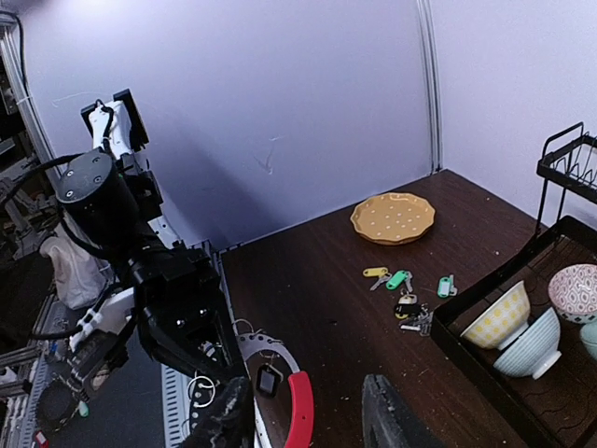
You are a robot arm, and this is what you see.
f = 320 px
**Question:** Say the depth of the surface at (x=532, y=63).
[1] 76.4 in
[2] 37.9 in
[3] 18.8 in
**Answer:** [3] 18.8 in

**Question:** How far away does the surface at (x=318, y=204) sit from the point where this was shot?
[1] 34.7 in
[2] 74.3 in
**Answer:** [1] 34.7 in

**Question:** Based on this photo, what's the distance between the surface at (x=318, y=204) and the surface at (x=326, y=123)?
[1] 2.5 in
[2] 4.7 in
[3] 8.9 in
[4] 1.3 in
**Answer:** [3] 8.9 in

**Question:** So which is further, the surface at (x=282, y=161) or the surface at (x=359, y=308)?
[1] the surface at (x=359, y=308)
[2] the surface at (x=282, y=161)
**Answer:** [2] the surface at (x=282, y=161)

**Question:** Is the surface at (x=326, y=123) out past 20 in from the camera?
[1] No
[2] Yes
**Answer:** [2] Yes

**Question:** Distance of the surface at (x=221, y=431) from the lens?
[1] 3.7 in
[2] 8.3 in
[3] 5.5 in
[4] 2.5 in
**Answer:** [4] 2.5 in

